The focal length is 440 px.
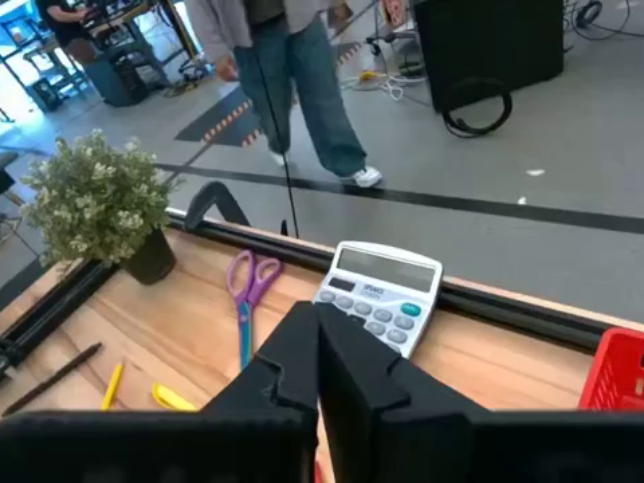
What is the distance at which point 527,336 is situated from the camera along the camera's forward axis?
1.227 feet

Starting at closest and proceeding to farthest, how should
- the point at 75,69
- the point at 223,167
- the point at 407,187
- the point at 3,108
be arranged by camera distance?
the point at 407,187 → the point at 223,167 → the point at 3,108 → the point at 75,69

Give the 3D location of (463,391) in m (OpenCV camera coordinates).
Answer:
(0.111, 0.119, 0.357)

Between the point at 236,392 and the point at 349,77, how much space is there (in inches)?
131.33

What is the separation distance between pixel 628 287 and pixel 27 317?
4.855 feet

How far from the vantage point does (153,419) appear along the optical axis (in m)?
0.034

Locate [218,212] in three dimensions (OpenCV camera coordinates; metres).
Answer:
(-0.178, -0.049, 0.727)

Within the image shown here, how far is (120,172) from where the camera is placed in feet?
1.607

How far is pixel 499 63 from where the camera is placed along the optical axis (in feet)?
7.142

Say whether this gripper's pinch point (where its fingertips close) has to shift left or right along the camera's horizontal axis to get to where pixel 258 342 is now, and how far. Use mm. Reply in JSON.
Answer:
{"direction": "left", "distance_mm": 68}

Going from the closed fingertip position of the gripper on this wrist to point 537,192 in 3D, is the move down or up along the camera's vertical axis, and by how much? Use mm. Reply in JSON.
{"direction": "up", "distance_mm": 202}

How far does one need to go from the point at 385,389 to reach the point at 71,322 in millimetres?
670

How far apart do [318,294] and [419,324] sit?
111mm

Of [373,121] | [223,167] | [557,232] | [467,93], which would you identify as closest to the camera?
[557,232]

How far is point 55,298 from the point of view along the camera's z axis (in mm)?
642

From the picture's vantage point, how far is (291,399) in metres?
0.060

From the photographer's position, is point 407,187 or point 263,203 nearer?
point 407,187

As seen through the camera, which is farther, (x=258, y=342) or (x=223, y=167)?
(x=223, y=167)

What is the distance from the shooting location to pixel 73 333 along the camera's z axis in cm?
58.6

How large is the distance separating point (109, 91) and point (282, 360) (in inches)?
207.74

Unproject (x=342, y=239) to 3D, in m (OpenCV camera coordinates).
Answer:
(0.083, -0.008, 1.873)

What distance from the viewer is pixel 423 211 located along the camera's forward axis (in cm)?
183.7

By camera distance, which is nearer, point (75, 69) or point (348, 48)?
point (348, 48)

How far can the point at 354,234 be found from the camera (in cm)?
187.1

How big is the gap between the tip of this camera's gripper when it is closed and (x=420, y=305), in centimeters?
30.4

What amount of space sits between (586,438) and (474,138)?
2226 millimetres

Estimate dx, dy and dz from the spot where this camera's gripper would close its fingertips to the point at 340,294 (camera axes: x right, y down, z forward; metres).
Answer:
(0.018, 0.034, 0.332)
